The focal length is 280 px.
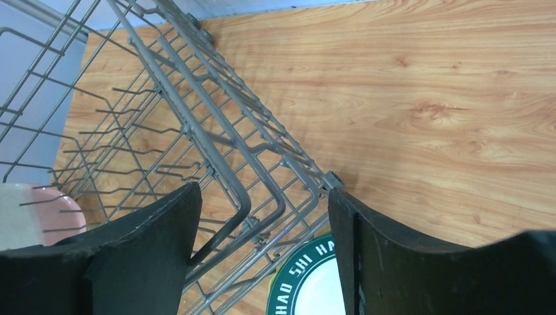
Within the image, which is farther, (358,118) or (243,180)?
(243,180)

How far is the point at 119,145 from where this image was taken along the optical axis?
1.807 ft

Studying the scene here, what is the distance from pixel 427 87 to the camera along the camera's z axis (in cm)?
32.7

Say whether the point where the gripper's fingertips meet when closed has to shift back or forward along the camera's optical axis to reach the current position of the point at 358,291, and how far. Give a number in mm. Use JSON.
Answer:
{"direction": "back", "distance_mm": 57}

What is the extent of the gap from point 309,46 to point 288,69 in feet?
0.15

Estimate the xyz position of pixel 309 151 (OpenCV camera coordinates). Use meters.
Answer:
(0.046, -0.006, 0.377)

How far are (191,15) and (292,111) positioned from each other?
284 mm

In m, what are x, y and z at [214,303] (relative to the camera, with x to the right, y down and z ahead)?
(-0.087, 0.210, 0.398)

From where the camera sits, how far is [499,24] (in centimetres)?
30.6

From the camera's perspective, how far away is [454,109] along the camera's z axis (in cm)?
31.1

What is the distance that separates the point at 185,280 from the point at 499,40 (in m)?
0.38

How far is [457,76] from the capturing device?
1.035 feet

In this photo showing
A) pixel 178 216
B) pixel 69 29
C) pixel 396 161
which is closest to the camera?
pixel 178 216

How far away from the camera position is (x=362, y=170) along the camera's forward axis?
343mm

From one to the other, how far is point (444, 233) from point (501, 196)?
65 millimetres

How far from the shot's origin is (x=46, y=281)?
2.05 inches

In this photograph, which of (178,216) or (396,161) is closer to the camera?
(178,216)

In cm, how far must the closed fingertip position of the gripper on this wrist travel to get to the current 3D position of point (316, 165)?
20.3

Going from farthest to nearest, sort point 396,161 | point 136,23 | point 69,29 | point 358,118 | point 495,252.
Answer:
point 69,29
point 136,23
point 358,118
point 396,161
point 495,252

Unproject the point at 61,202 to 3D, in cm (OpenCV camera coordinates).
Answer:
(-38.1, 8.3, 49.8)

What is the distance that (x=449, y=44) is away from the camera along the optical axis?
1.064ft

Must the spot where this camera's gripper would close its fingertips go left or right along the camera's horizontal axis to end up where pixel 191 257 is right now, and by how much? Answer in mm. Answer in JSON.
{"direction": "left", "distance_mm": 33}

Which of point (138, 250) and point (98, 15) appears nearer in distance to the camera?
point (138, 250)

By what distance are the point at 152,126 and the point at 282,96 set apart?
0.861 ft

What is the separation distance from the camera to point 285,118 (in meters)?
0.40

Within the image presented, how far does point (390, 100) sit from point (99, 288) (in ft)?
1.14

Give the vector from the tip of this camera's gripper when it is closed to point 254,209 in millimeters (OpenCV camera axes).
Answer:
(-24, 58, 247)
